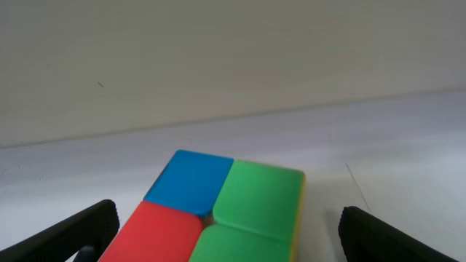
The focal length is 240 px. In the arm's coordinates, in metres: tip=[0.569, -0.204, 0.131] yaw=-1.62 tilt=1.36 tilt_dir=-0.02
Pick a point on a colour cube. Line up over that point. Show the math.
Colour cube: pixel (245, 193)
Where the gripper would land: (232, 206)
Offset right in the image ~ 0.006 m
Offset up in the image ~ -0.005 m (measured parallel to the ground, though from here the point appears above the landing spot)
Image right, in the arm's axes = (cos(yaw), sin(yaw)) = (cos(-1.62), sin(-1.62)) = (-0.049, -0.999)
Image up, in the arm's axes = (-sin(yaw), cos(yaw)) = (0.999, -0.049)
Move = offset right * image right + offset up * image up = 0.006 * (-0.049, -0.999) + (-0.005) * (0.999, -0.049) = (-0.005, -0.006) m
Target = tip + move = (0.569, -0.204) + (-0.005, -0.006) = (0.564, -0.210) m
Length of the move = sqrt((-0.005)**2 + (-0.006)**2) = 0.008 m
Already lined up (within 0.02 m)? 0.008 < 0.02, so yes
